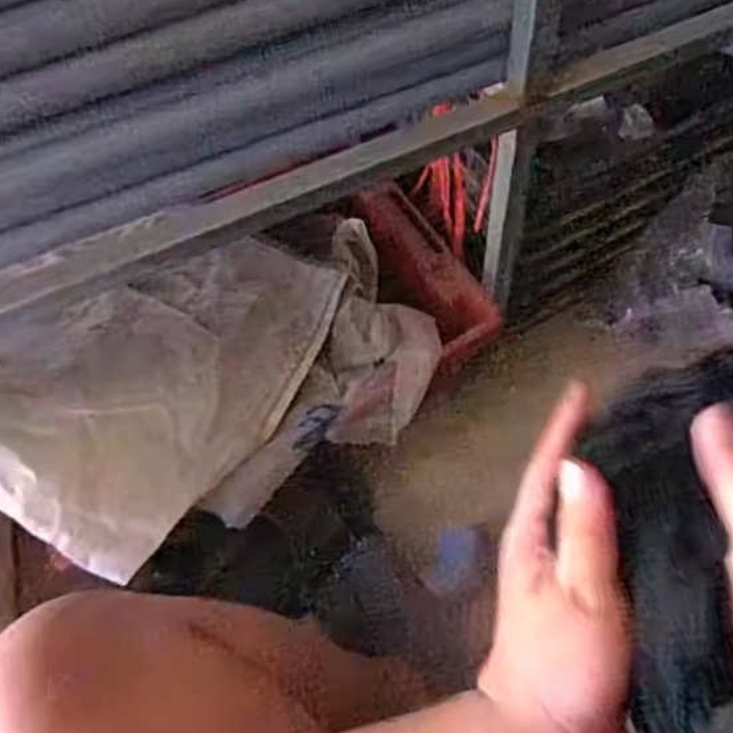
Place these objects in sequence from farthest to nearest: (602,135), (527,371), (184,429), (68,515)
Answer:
1. (527,371)
2. (602,135)
3. (184,429)
4. (68,515)

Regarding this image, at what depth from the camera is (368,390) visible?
0.78 meters

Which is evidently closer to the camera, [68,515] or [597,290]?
[68,515]

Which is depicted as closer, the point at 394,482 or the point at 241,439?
the point at 241,439

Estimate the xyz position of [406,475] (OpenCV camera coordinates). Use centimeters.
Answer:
(4.7, 12.3, 86.5)

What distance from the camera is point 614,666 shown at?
12.59 inches

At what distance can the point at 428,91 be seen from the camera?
69.9 centimetres

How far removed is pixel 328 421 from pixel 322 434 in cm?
1.5

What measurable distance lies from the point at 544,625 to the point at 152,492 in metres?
0.43

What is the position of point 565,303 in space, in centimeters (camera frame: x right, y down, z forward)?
(23.8, -7.8, 87.4)

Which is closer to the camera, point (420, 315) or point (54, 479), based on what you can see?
point (54, 479)

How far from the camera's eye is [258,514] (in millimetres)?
710

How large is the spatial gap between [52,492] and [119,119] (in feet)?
1.42

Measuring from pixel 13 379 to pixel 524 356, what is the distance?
55.2 centimetres

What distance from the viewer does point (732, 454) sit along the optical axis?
0.33 metres

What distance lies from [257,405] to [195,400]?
74mm

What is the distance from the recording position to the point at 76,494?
25.21 inches

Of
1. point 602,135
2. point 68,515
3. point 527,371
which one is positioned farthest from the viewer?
point 527,371

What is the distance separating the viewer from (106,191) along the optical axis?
874 millimetres

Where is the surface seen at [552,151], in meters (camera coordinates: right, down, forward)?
(0.209, -0.243, 0.806)

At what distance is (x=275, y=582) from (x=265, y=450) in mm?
123

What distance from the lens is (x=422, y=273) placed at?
2.760 feet

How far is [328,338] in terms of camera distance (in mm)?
831
